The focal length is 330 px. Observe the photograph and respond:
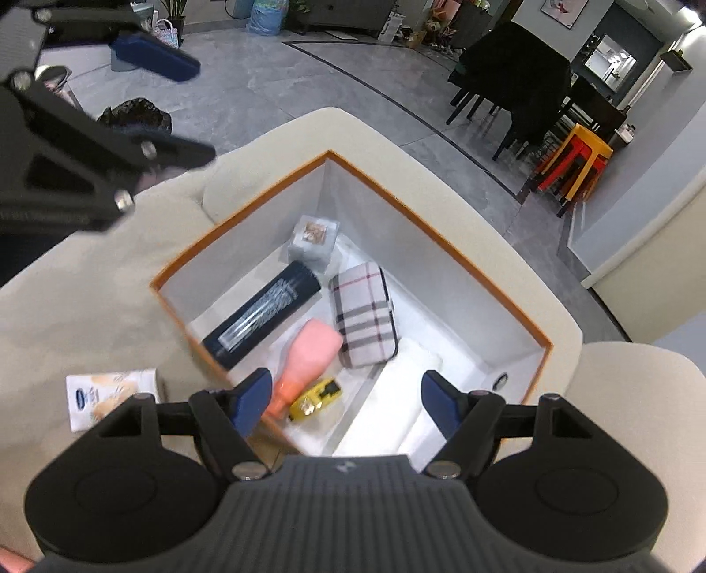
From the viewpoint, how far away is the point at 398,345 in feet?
1.03

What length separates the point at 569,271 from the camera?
4.843 ft

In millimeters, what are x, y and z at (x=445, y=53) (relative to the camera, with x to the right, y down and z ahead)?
(1268, -3262, 3383)

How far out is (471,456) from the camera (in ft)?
0.20

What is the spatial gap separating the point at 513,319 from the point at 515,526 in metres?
0.27

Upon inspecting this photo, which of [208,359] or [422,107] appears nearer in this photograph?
[208,359]

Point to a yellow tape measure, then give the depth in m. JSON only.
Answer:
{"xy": [316, 399], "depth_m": 0.271}

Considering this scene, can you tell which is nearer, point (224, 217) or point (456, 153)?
point (224, 217)

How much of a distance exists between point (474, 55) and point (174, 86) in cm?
159.4

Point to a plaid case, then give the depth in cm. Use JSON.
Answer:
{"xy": [364, 315], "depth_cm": 32.5}

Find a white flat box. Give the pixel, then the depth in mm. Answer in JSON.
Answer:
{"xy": [397, 397], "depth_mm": 305}

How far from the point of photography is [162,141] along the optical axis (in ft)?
0.35

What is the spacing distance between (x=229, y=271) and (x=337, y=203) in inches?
5.33

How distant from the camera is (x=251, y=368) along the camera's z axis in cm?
30.8

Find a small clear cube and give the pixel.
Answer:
(313, 240)

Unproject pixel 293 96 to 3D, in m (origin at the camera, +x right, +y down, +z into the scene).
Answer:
(-0.279, -0.999, 1.406)

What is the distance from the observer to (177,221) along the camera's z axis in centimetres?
39.2

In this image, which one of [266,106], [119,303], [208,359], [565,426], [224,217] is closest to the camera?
[565,426]

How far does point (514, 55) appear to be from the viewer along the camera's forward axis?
124.8cm

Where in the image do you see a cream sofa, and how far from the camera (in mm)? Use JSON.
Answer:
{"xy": [88, 308], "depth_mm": 285}

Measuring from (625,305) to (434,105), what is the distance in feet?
5.83

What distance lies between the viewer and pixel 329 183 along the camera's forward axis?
1.087 feet

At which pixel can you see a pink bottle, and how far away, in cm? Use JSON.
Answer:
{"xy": [309, 357], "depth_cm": 29.3}
